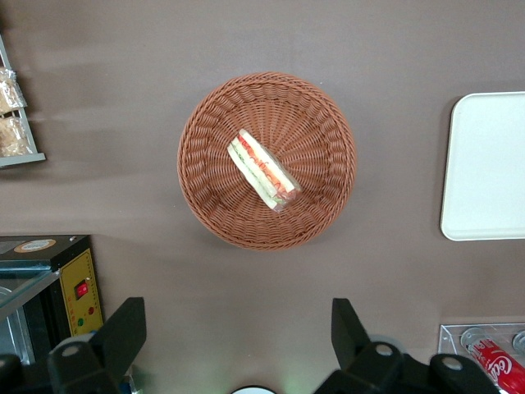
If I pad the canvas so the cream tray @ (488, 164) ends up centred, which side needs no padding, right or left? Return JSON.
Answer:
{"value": "left"}
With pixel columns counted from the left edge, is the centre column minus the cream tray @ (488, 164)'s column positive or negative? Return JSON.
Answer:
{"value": "negative"}
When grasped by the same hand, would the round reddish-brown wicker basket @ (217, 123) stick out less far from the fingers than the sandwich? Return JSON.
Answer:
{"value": "no"}
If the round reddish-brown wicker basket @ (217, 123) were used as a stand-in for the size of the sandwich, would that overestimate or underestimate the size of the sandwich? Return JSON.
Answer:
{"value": "overestimate"}
